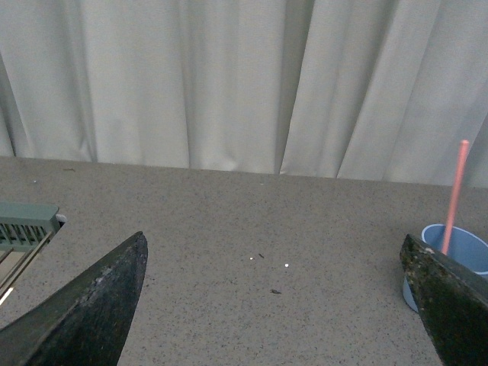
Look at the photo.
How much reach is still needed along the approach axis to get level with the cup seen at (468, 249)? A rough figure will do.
21 cm
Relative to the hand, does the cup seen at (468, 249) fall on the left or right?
Right
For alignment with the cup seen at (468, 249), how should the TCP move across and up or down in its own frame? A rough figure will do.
Right: 27 cm; down: 19 cm
